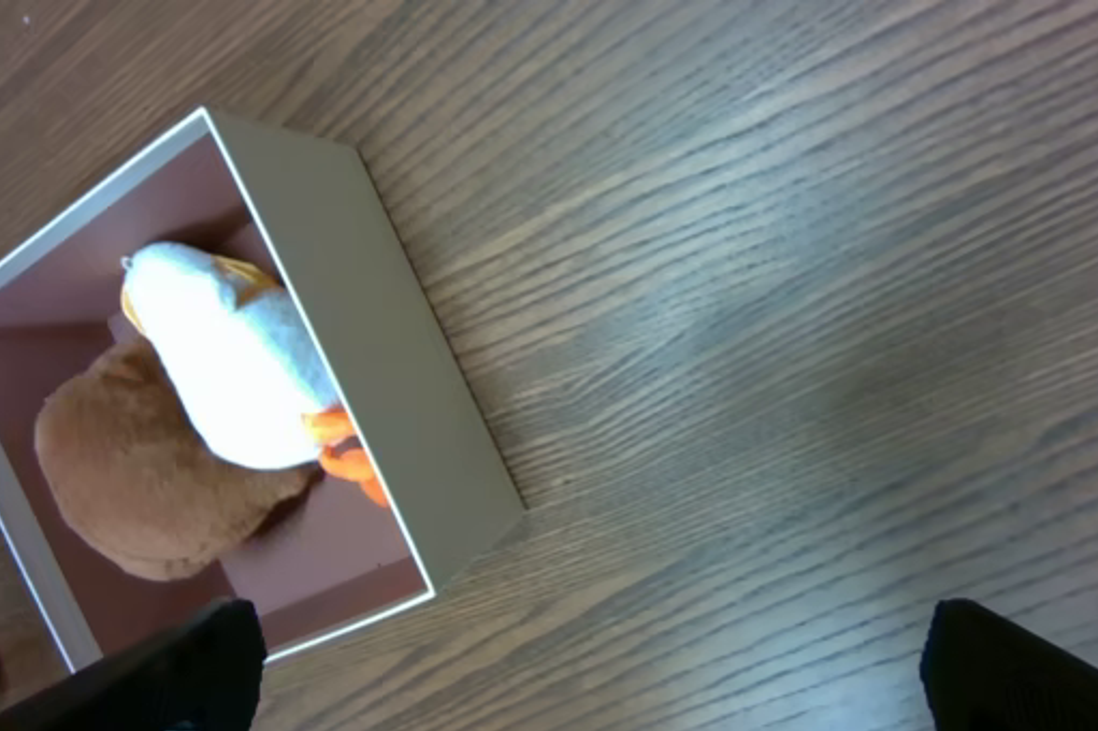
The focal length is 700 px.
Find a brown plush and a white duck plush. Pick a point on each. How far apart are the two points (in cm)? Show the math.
Brown plush: at (162, 504), depth ≈ 29.8 cm
White duck plush: at (213, 312), depth ≈ 28.4 cm
Gap across the image ≈ 8.6 cm
Depth gap = 29.8 - 28.4 = 1.4 cm
Total distance = √(gap across the image² + depth gap²) = √(8.6² + 1.4²) = 8.7 cm
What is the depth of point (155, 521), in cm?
29.9
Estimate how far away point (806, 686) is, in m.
0.304
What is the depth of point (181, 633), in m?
0.081
